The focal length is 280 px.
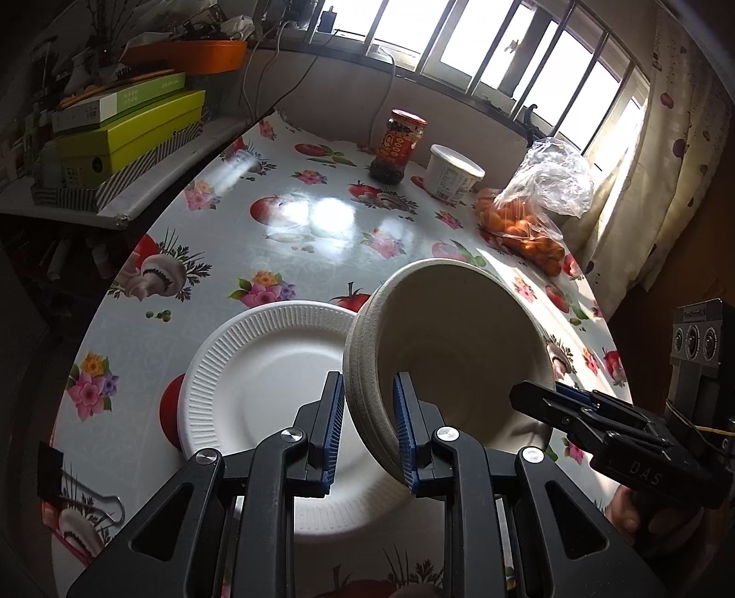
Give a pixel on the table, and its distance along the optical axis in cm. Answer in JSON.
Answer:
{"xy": [285, 221], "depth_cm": 31.9}

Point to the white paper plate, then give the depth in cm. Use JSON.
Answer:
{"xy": [271, 391], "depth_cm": 18.6}

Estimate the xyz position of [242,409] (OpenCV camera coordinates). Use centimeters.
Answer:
(-8.2, 6.7, 16.7)

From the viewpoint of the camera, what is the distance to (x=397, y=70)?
0.491 m

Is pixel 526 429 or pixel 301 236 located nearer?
pixel 526 429

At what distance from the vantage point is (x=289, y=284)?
262 mm

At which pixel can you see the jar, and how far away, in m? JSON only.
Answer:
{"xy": [398, 146], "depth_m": 0.422}

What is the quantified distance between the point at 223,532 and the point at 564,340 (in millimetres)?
473

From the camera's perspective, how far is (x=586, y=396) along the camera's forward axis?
0.141 m

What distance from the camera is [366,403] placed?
10.1 centimetres

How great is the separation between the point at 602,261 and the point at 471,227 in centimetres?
43.3

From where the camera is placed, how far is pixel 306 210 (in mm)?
346

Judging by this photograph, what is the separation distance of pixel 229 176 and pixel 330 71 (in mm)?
410

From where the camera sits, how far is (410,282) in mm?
147

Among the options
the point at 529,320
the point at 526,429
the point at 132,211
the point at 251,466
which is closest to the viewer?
the point at 251,466

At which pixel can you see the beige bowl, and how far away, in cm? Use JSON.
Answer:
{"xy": [454, 349], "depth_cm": 18.1}

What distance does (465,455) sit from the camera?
68 mm

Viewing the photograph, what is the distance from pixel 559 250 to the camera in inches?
18.07

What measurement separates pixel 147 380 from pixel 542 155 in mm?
645

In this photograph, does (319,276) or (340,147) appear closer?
(319,276)

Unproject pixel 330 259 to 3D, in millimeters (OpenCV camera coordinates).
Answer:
(-37, -53, 301)
